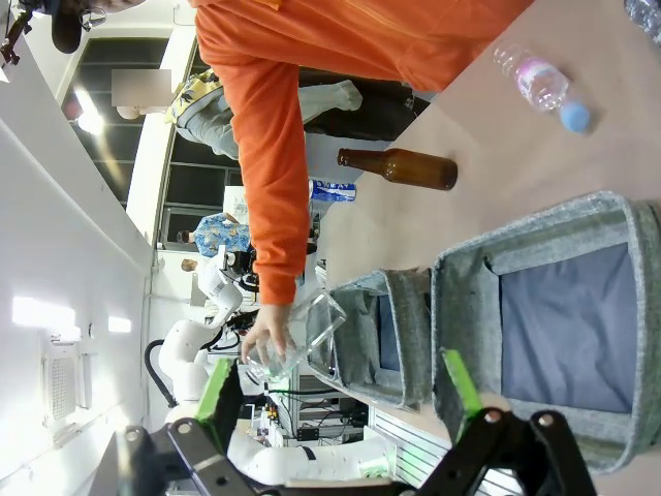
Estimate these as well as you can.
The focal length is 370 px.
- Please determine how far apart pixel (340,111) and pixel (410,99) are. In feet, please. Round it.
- Straight line: 1 ft.
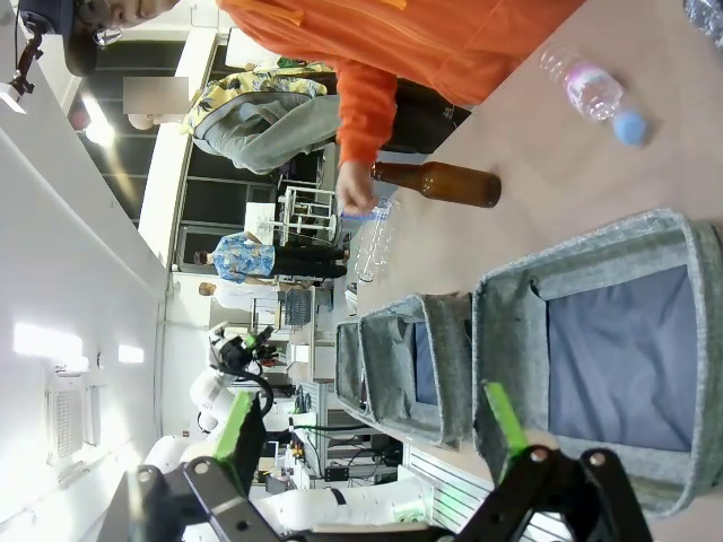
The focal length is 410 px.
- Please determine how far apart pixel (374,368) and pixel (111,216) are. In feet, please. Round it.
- Straight line: 11 ft.
